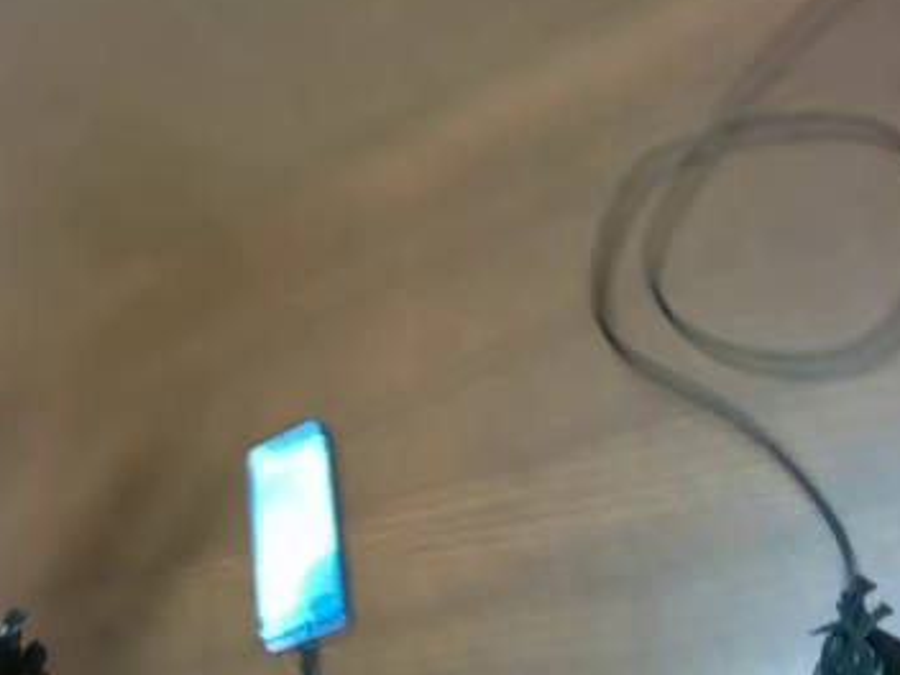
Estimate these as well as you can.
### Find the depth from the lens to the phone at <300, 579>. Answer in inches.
23.6 inches.

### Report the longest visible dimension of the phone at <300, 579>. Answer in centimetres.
16.8 centimetres.

